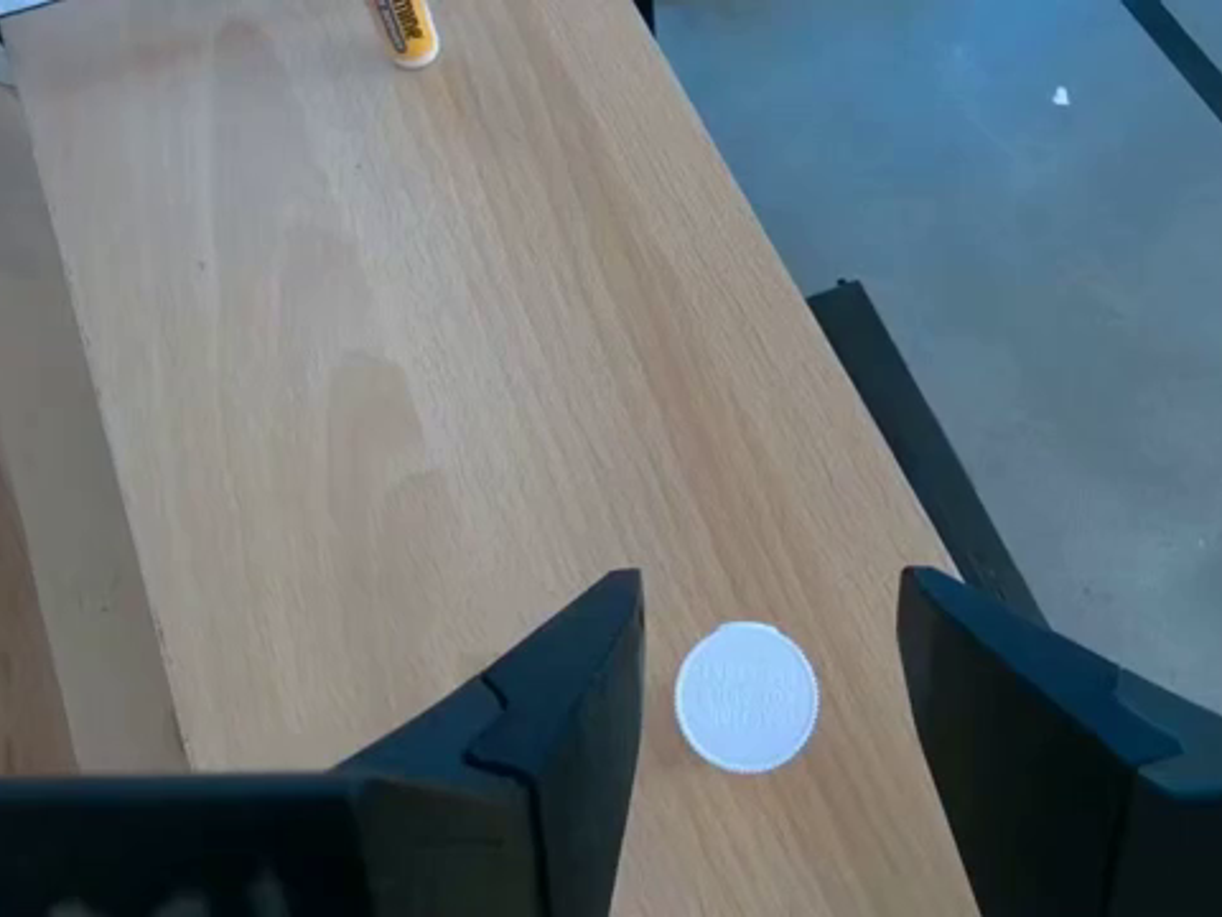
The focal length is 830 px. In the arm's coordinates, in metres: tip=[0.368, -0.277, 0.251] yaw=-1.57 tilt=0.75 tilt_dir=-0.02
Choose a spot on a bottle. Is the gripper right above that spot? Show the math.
Bottle: pixel (749, 699)
Spot straight below the gripper: (760, 655)
Error right in the image ≈ -0.002 m
Error up in the image ≈ -0.008 m
Image right, in the arm's axes = (cos(yaw), sin(yaw)) = (cos(-1.57), sin(-1.57)) = (0.001, -1.000)
Image up, in the arm's axes = (-sin(yaw), cos(yaw)) = (1.000, 0.001)
Move = error right * image right + error up * image up = -0.002 * (0.001, -1.000) + (-0.008) * (1.000, 0.001) = (-0.008, 0.002) m
New position = tip + move = (0.368, -0.277) + (-0.008, 0.002) = (0.360, -0.275) m
Distance to move = sqrt((-0.008)^2 + 0.002^2) = 0.008 m
Lined up (within 0.02 m)? 0.008 < 0.02, so yes
